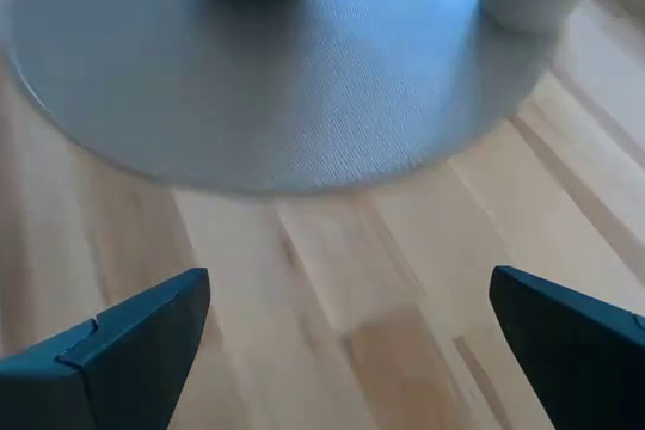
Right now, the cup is 21.3 centimeters from the gripper tips.
